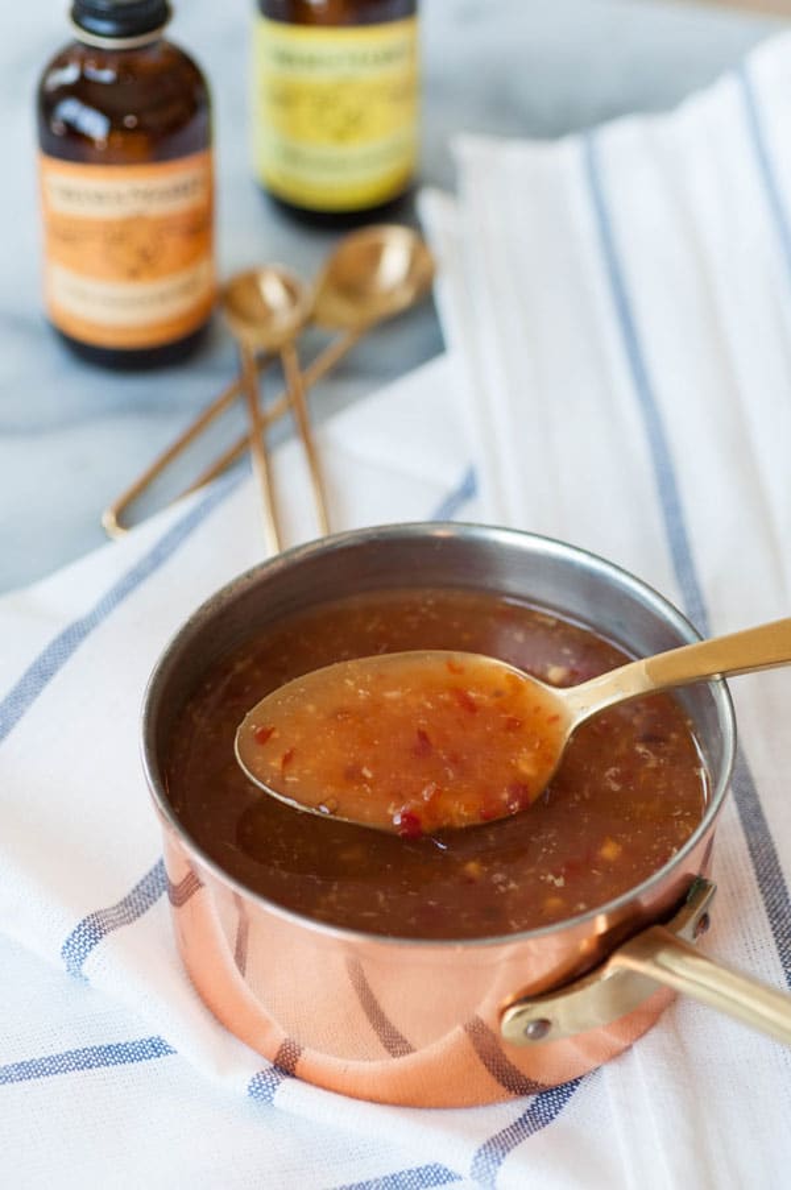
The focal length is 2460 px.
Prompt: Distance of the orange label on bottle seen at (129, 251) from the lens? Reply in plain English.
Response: I'd estimate 53.2 cm.

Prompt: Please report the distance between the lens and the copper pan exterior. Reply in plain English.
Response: The copper pan exterior sits about 38.3 cm away.

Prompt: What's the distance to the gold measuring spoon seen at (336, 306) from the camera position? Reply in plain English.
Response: I'd say 57.2 cm.

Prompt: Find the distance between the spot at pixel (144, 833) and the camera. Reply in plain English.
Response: Roughly 44.2 cm from the viewpoint.

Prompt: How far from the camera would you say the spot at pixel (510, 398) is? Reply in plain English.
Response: Approximately 54.0 cm.

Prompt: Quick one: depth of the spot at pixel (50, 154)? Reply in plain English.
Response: Depth: 52.0 cm.

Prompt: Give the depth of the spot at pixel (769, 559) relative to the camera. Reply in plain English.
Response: It's roughly 50.3 cm from the lens.

